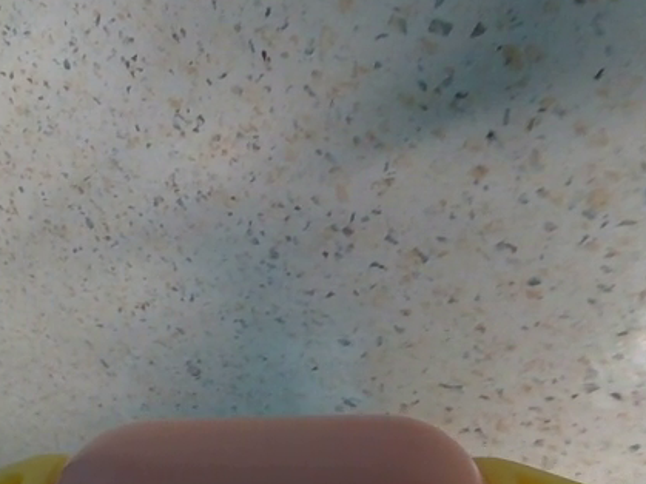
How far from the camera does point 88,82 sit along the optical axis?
186mm

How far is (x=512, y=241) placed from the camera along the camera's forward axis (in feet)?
0.472

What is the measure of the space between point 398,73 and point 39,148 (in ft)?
0.481

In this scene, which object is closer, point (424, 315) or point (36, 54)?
point (424, 315)

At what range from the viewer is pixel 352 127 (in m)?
0.149

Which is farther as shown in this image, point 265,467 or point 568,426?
point 568,426

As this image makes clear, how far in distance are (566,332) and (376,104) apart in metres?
0.071

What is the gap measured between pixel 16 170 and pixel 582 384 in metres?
0.213

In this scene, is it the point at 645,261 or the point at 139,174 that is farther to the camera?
the point at 139,174

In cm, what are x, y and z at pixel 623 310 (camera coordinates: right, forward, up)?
(6.6, 14.0, -1.5)

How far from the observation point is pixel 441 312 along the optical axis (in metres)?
0.164

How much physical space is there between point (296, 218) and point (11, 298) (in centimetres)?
19.8

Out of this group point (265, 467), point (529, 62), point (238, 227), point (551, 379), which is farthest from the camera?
point (238, 227)

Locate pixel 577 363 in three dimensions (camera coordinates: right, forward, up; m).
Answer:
(0.062, 0.152, -0.030)

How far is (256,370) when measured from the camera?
8.66 inches

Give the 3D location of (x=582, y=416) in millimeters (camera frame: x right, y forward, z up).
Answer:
(66, 159, -45)

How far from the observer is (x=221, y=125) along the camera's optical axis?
0.169 meters

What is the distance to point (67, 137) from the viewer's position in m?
0.206

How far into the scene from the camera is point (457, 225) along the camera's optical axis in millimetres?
149

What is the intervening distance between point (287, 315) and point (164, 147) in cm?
6.6

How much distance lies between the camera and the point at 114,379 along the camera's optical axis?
11.10 inches

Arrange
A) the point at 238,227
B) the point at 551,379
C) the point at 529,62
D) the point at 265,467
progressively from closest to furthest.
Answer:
the point at 265,467 → the point at 529,62 → the point at 551,379 → the point at 238,227

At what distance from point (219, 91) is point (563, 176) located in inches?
3.49
